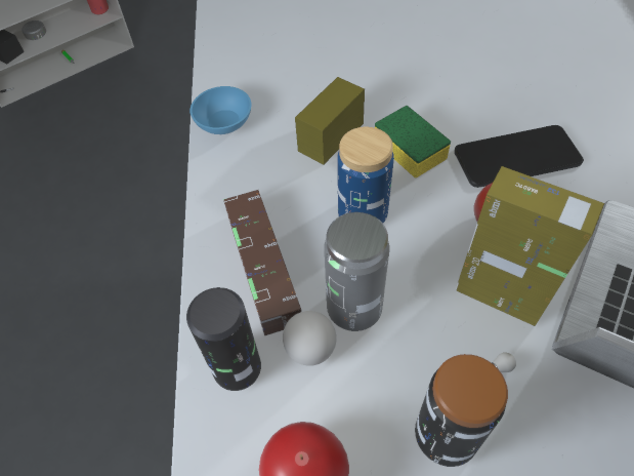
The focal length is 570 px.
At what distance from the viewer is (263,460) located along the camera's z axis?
50.7cm

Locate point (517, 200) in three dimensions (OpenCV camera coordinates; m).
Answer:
(0.176, -0.033, 0.512)

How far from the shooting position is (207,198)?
752 mm

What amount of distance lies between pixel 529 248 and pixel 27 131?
2.060 meters

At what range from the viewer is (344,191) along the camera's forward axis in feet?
2.163

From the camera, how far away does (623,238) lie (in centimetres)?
68.0

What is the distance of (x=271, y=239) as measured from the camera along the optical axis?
0.666 m

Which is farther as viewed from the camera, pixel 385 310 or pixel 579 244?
pixel 385 310

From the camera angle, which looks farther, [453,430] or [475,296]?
[475,296]

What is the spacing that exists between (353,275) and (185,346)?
22.4 cm

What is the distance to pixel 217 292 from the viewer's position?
517mm

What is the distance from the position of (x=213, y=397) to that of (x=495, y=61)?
644 mm

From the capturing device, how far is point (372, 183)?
631mm

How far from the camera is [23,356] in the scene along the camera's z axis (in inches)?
62.45

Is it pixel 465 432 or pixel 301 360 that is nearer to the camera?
pixel 465 432

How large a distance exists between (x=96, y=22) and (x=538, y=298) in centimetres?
216.8

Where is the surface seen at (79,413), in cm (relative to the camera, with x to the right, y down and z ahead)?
(-62.8, 46.5, 148.9)

